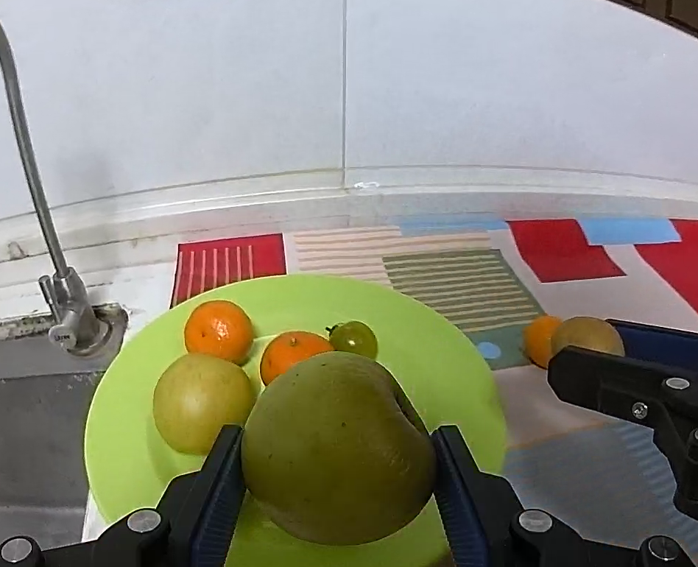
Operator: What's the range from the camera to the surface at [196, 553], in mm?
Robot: 66 millimetres.
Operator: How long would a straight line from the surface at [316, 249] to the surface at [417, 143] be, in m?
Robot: 0.129 metres.
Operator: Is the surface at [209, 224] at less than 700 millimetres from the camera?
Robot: Yes.
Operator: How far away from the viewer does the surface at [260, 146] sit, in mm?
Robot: 355 millimetres.
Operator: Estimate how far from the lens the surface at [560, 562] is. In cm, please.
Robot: 5.9 centimetres.
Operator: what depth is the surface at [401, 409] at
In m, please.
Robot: 0.104 metres.
